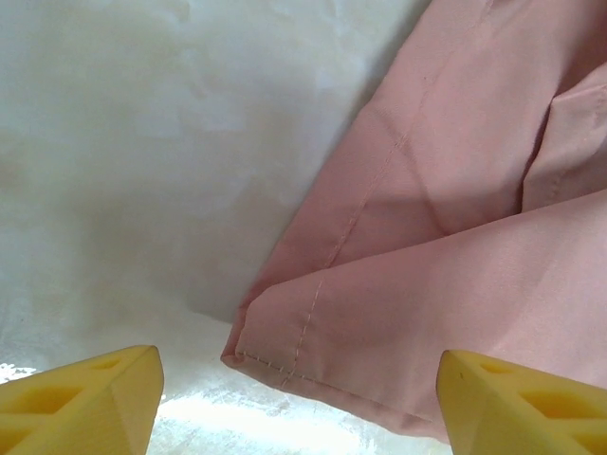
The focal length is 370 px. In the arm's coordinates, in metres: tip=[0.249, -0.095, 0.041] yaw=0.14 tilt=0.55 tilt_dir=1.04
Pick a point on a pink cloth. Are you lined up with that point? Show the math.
Pink cloth: at (448, 229)
Where the gripper would land: (277, 342)
Error right in the picture ≈ 0.070 m
Error up in the picture ≈ 0.034 m
Picture right, in the arm's axes = (cos(yaw), sin(yaw)) = (cos(0.14), sin(0.14)) = (0.990, 0.140)
Picture up, in the arm's axes = (-sin(yaw), cos(yaw)) = (-0.140, 0.990)
Move = error right × picture right + error up × picture up = 0.070 × (0.990, 0.140) + 0.034 × (-0.140, 0.990) = (0.065, 0.043) m
Target = tip + move = (0.249, -0.095) + (0.065, 0.043) = (0.314, -0.052) m
Distance to move = √(0.065² + 0.043²) = 0.078 m
Lined up (within 0.02 m)? 0.078 ≥ 0.02, so no
